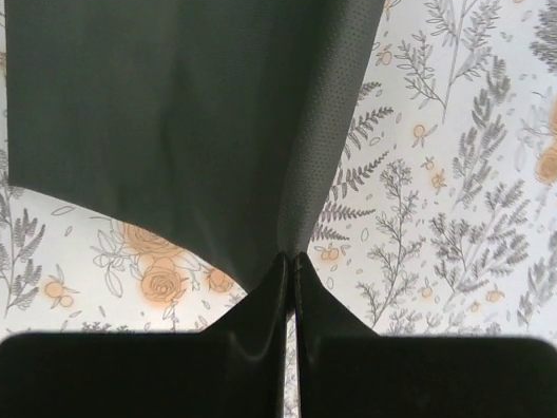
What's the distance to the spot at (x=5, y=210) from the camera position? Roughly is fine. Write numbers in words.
Twenty-five centimetres.
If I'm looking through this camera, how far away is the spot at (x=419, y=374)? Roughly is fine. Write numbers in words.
Three centimetres.
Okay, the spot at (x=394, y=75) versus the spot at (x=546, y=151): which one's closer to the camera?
The spot at (x=394, y=75).
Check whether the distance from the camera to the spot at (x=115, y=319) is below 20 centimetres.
No.
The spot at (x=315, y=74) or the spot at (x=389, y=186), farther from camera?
The spot at (x=389, y=186).
